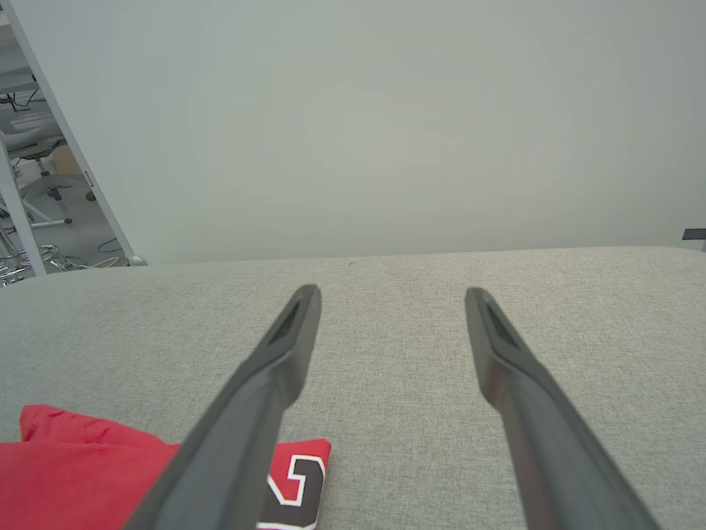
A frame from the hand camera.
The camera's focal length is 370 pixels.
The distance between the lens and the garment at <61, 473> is 22 cm.
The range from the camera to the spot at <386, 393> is 27 cm.
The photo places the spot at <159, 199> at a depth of 80 cm.
